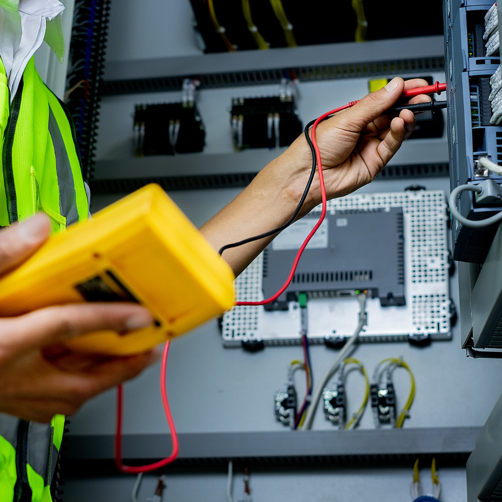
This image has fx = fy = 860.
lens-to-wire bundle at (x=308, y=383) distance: 45.8 inches
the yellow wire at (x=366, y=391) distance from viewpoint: 45.4 inches
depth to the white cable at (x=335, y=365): 45.6 inches
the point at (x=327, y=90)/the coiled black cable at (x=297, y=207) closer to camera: The coiled black cable at (x=297, y=207)
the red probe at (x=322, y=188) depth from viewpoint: 35.0 inches
